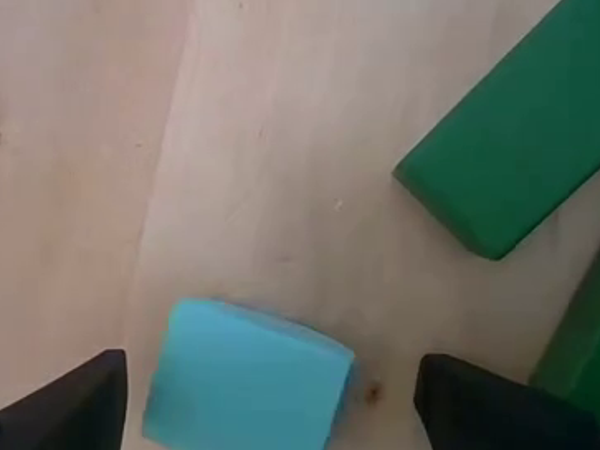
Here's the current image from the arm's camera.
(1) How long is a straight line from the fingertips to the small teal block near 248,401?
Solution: Approx. 1.5 centimetres.
